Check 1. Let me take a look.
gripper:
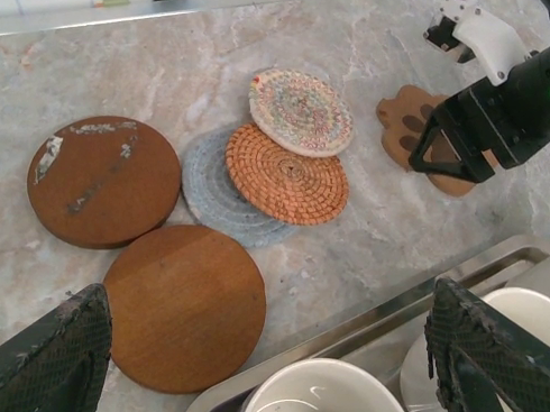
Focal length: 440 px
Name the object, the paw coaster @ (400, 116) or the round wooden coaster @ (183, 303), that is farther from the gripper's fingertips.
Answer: The paw coaster
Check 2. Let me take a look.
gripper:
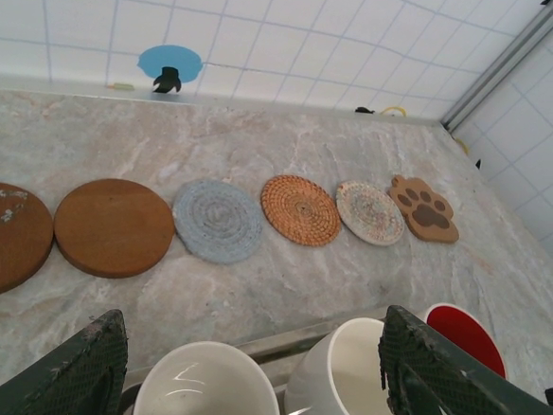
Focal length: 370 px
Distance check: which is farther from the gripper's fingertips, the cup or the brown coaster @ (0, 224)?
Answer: The brown coaster
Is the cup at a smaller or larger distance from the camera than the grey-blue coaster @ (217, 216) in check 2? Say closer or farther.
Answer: Closer
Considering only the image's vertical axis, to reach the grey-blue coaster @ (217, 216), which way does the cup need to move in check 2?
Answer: Up
